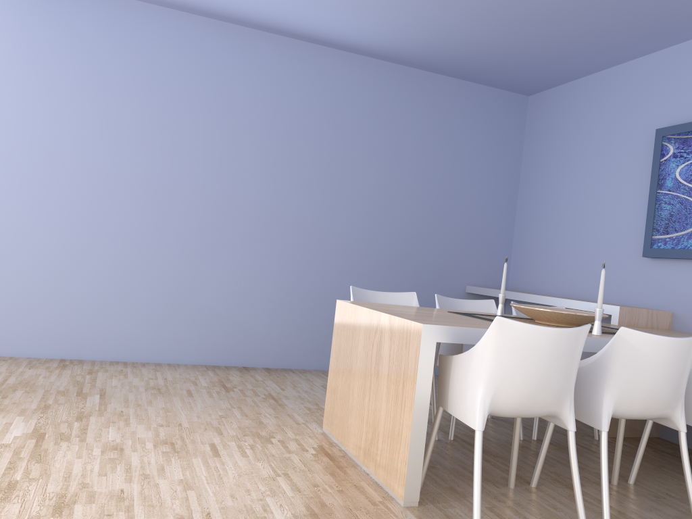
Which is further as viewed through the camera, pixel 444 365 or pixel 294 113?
pixel 294 113

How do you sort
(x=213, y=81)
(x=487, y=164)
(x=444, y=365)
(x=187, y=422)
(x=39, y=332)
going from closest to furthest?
(x=444, y=365) < (x=187, y=422) < (x=39, y=332) < (x=213, y=81) < (x=487, y=164)

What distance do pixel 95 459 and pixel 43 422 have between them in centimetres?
59

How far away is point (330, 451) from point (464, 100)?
12.1 feet

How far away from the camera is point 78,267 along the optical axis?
4.38m

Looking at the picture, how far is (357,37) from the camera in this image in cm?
471

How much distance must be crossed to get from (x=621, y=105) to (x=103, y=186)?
3966 millimetres

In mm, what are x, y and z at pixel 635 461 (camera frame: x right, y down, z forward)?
(1419, 992, 2936)

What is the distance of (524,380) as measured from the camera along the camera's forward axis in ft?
7.25

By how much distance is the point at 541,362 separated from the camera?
7.24 feet

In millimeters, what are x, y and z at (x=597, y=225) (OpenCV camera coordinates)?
(1976, -269, 4717)

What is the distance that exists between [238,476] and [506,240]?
154 inches

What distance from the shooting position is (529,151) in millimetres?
5620

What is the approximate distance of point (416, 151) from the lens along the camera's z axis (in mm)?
5315

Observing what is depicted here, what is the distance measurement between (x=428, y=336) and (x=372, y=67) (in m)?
3.40

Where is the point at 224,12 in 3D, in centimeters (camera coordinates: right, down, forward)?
(-91, -186, 451)

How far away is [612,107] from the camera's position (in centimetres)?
470

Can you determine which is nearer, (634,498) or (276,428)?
(634,498)

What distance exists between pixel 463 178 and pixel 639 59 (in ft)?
5.52

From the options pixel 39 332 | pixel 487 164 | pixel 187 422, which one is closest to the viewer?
pixel 187 422

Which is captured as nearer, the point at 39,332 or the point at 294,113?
the point at 39,332

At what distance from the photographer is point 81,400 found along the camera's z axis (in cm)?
334

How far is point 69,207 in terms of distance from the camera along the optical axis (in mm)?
4349
